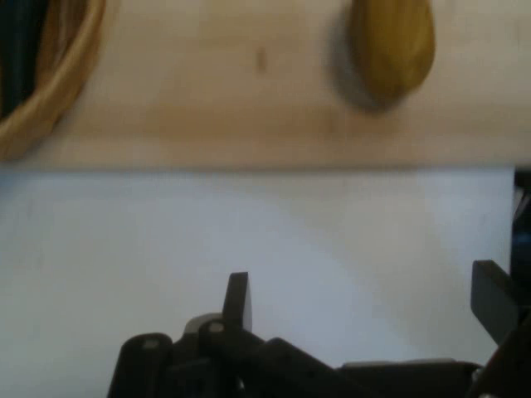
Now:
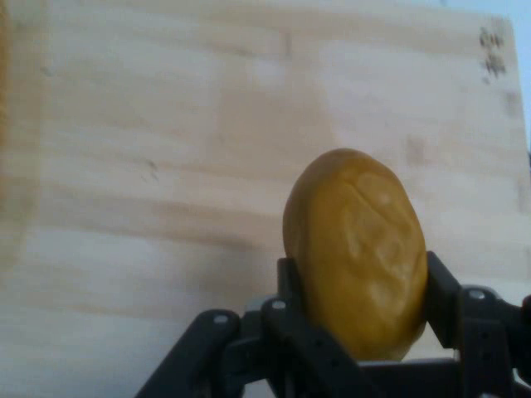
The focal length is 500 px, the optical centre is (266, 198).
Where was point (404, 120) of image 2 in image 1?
out of view
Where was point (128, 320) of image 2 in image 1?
[208, 47]
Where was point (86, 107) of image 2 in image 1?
out of view
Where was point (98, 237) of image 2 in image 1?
out of view
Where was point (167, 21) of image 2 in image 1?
out of view
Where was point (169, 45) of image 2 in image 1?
out of view
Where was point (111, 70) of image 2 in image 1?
out of view
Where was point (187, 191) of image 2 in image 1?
out of view
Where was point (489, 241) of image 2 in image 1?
out of view
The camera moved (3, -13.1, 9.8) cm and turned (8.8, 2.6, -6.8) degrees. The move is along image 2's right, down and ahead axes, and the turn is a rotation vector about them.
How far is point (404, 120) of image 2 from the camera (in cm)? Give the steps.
Match in image 1: out of view, so can't triangulate
Depth by eye ≈ 35.6 cm
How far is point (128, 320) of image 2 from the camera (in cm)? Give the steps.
Match in image 1: (208, 47)
Lens distortion: small
With the camera's turn undone = (208, 47) rotated by (-8.8, -2.6, 6.8) degrees = (201, 120)
Disparity in y = 120 − 320 = -200 px
Pixels from centre = 120 − 198 = -78 px
Depth = (focal length × move down − pixels from centre × move ahead) / disparity = (500 × (-13.1) − (-78) × 9.8) / (-200) = (-6550 − (-764.4)) / (-200) = -5785.6 / (-200) = 28.9 cm
